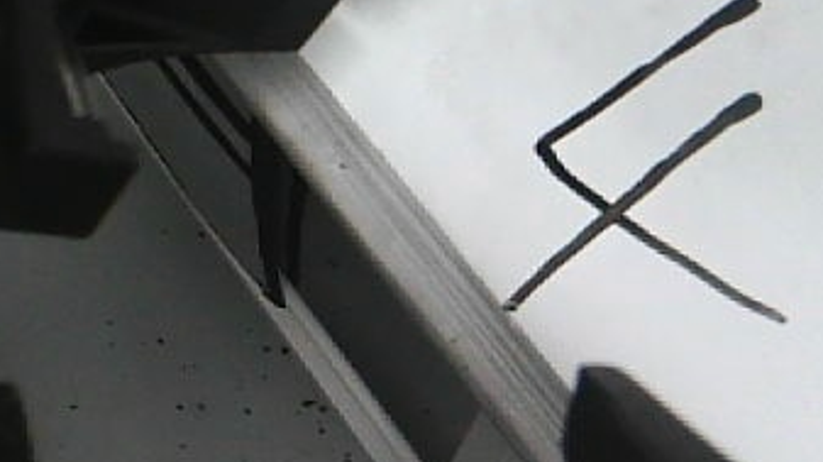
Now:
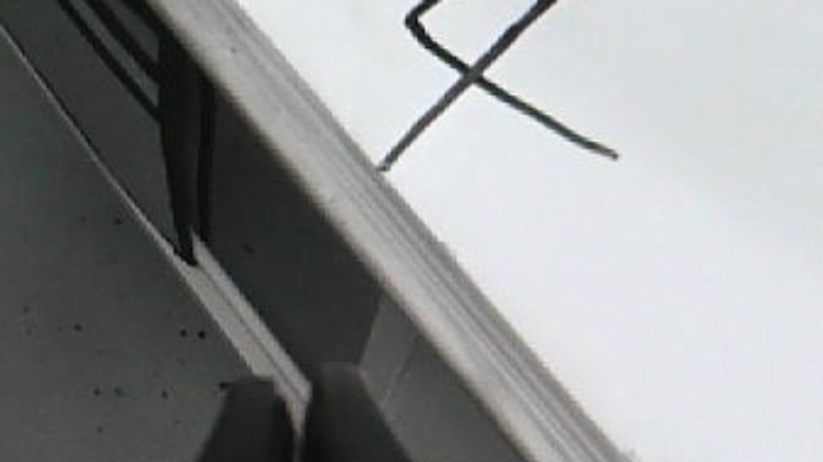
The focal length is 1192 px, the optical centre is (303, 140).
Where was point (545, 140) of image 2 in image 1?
[698, 293]
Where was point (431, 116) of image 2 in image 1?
[565, 254]
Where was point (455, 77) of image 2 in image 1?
[593, 214]
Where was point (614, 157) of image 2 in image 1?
[779, 319]
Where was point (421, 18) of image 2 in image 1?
[553, 146]
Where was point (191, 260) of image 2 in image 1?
[279, 301]
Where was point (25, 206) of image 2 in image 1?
[107, 217]
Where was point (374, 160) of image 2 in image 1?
[500, 297]
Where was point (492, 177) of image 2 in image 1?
[635, 328]
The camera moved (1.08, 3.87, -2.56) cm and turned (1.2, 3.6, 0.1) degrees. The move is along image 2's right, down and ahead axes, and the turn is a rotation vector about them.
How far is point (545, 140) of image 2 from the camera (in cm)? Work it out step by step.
Match in image 1: (698, 293)
Lens distortion: small
Corrected for the turn = (698, 293) rotated by (-1.2, -3.6, -0.1) degrees = (618, 315)
Disparity in y = 315 - 140 = 175 px
Pixels from centre = 315 - 140 = 175 px
Depth = (focal length * move down - pixels from centre * move ahead) / disparity = (1192 * 3.87 - 175 * (-2.56)) / 175 = (4613.04 - (-448)) / 175 = 5061.04 / 175 = 28.9 cm
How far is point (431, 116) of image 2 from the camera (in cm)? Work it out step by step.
Match in image 1: (565, 254)
Lens distortion: small
Corrected for the turn = (565, 254) rotated by (-1.2, -3.6, -0.1) degrees = (488, 277)
Disparity in y = 277 - 116 = 161 px
Pixels from centre = 277 - 140 = 137 px
Depth = (focal length * move down - pixels from centre * move ahead) / disparity = (1192 * 3.87 - 137 * (-2.56)) / 161 = (4613.04 - (-350.72)) / 161 = 4963.76 / 161 = 30.8 cm
